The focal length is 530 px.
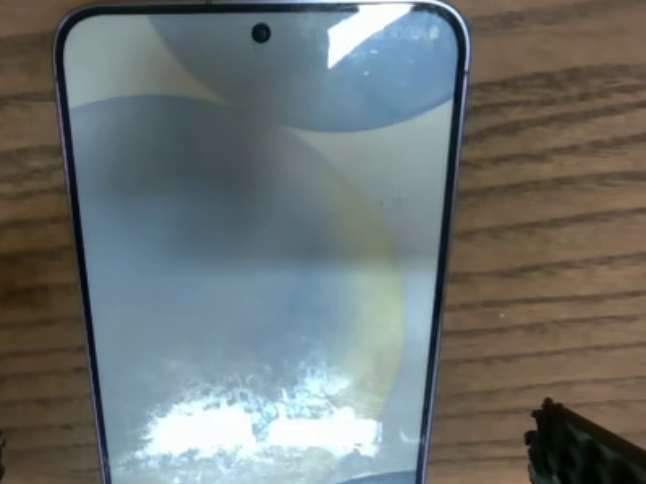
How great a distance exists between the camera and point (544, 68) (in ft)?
0.370

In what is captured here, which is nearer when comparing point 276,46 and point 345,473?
point 276,46

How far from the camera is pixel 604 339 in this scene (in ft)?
0.438

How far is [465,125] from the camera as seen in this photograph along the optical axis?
0.370 ft

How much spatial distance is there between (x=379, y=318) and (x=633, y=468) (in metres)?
0.053

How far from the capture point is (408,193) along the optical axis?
0.110m

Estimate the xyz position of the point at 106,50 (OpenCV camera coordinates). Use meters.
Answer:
(-0.040, -0.035, 0.093)

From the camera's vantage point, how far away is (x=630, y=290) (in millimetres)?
131

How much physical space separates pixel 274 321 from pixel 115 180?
44 mm

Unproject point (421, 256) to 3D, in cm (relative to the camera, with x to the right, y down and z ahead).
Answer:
(2.0, 0.3, 11.5)

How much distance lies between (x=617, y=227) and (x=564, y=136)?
0.083 ft

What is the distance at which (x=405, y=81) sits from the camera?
103 mm

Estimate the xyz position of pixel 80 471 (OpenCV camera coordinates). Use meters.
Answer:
(-0.060, 0.057, 0.123)

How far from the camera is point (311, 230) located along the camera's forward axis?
0.109 metres

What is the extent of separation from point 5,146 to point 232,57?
49 mm

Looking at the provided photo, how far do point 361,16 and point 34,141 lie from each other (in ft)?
0.224

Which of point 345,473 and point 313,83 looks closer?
point 313,83

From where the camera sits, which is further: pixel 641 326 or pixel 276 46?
pixel 641 326

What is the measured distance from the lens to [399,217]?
0.365 feet

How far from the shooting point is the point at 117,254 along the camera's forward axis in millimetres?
105

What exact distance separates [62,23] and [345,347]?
8.8cm
